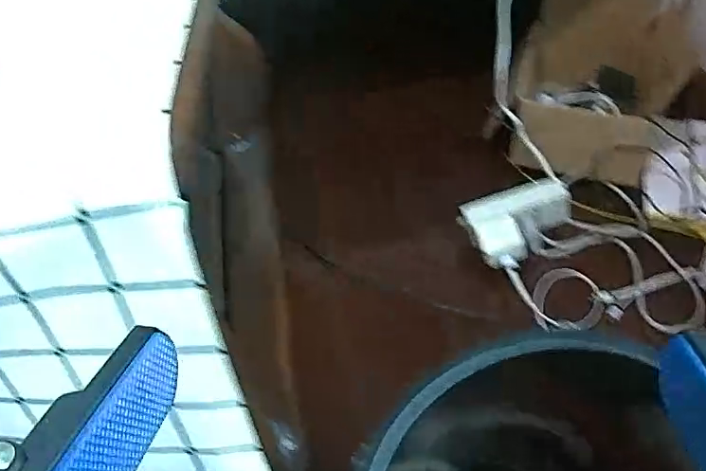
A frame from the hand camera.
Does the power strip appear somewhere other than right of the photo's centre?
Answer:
no
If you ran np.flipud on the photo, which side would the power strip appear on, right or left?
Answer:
right
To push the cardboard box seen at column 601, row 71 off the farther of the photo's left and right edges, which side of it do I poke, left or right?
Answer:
right
